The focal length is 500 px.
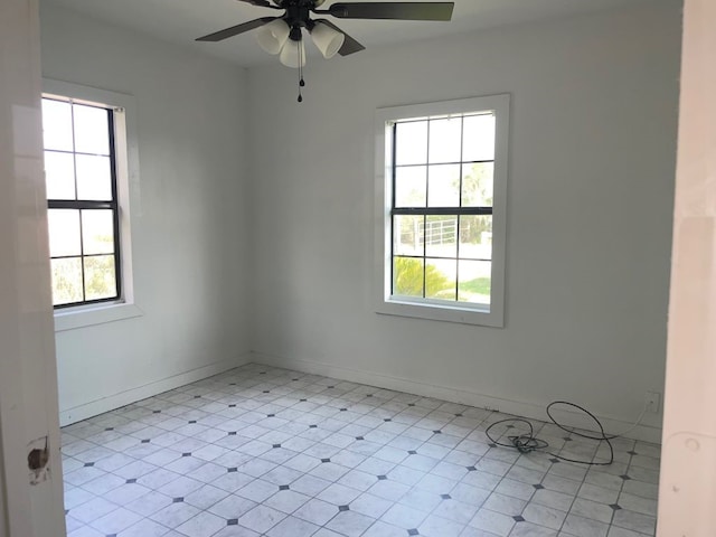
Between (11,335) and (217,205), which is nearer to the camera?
(11,335)

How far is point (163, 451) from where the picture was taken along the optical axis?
316 centimetres

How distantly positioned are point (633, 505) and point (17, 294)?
9.58ft

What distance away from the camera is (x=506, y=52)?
140 inches

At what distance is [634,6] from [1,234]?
3661 mm

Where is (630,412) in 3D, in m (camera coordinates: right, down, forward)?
(1.82, 0.96, 3.35)

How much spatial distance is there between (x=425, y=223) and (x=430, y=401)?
4.72 feet

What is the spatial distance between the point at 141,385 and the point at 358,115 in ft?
9.27

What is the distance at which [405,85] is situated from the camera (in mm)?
3980

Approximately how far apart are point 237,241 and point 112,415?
6.12 feet

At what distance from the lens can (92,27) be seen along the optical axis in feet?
11.5

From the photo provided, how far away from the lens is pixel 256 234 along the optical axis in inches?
193

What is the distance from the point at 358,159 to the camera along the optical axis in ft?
13.9

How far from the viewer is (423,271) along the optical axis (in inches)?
164

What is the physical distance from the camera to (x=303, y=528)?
2389 mm

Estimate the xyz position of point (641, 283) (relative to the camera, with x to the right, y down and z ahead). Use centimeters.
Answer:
(184, 10, 325)

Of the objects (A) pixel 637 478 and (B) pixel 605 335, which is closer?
(A) pixel 637 478

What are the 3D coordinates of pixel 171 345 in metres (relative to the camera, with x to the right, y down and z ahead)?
(-1.58, 0.65, 4.25)

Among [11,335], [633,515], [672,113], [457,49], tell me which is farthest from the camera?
[457,49]

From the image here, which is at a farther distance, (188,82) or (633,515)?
(188,82)

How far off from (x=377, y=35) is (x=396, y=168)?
1025 mm

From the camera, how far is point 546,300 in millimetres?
3574

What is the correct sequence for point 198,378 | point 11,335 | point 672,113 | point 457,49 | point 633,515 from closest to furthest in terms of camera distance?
point 11,335, point 633,515, point 672,113, point 457,49, point 198,378
